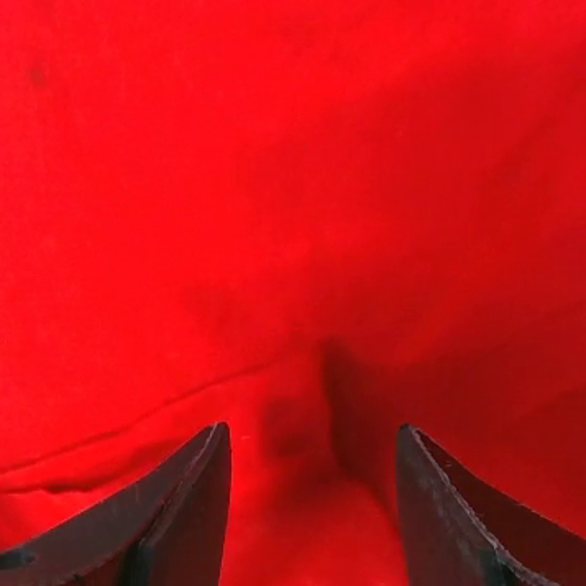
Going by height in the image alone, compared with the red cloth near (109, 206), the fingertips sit lower.
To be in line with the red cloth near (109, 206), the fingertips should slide 5 cm to the left.
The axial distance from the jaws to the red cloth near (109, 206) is 6 cm.
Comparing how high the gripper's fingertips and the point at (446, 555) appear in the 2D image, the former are higher.
